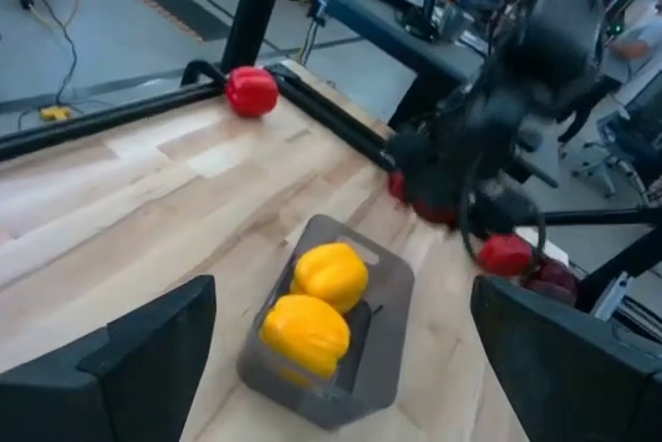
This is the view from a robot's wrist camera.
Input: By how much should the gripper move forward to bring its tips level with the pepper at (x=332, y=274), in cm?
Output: 28.4 cm.
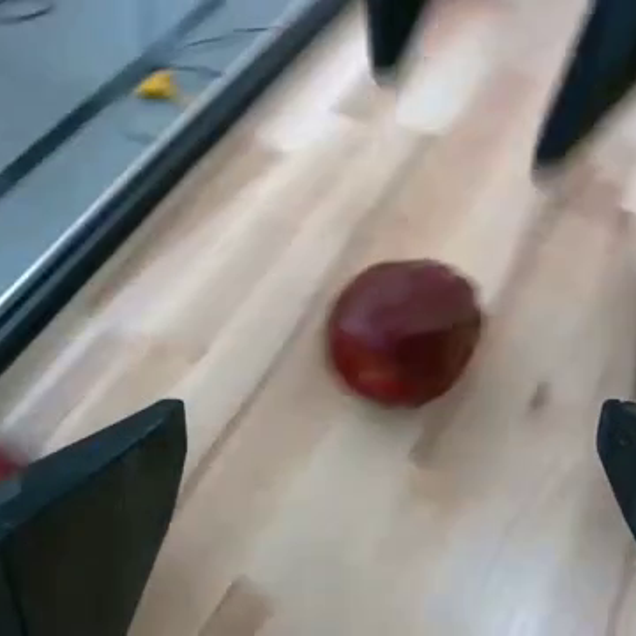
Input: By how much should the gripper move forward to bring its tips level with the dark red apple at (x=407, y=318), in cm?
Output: 16.6 cm.
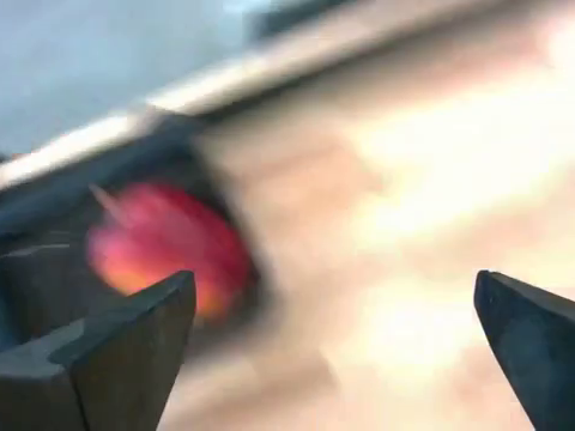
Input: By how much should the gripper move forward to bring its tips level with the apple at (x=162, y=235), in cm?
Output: 10.5 cm.
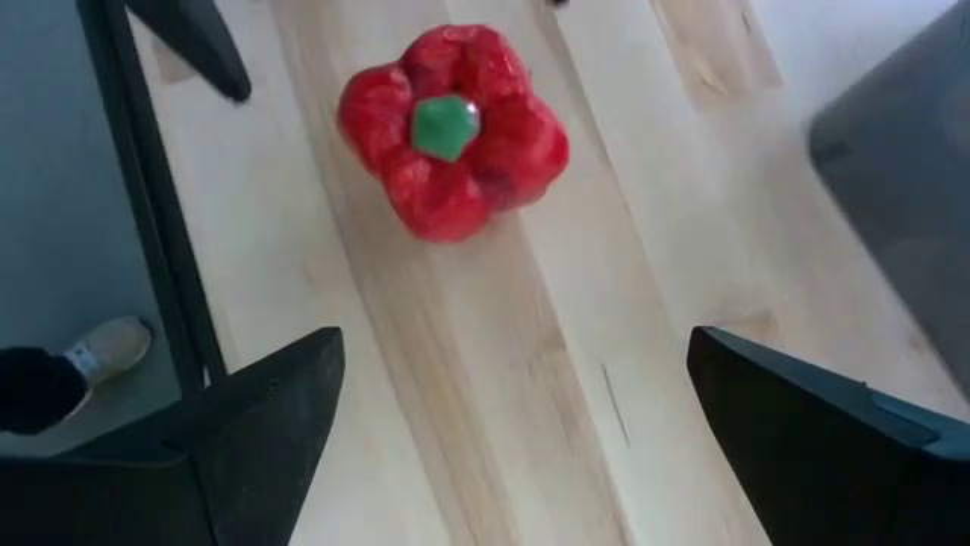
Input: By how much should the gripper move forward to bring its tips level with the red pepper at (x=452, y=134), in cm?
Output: 6.2 cm.
